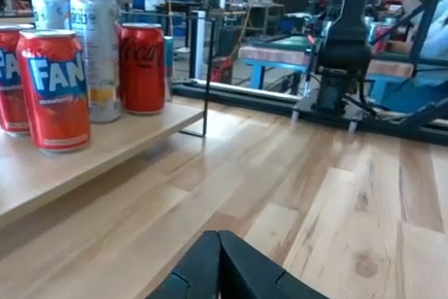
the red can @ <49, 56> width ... 6 cm
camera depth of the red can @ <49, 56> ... 31 cm
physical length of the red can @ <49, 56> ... 12 cm
